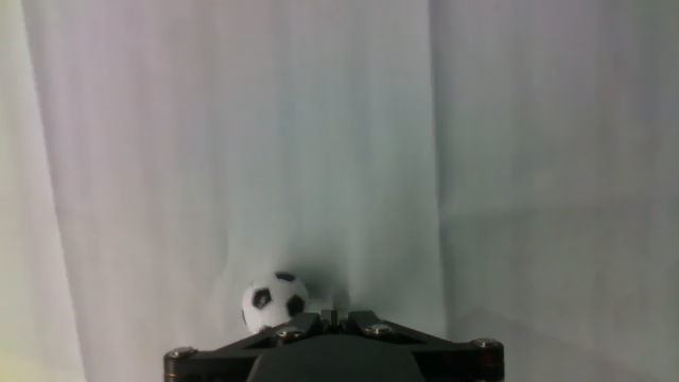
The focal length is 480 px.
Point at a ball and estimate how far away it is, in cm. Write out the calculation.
Position in the image: (277, 293)
Edges: (242, 314), (302, 284)
Apparent size = sqrt((302 - 242)^2 + (314 - 284)^2) = 67 px
Real size: about 3.5 cm
Depth = focal length * real size / apparent size = 480 * 3.5 / 67 = 25.1 cm
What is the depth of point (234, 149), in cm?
25.7
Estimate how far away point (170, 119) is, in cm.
25.9
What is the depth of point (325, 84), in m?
0.246
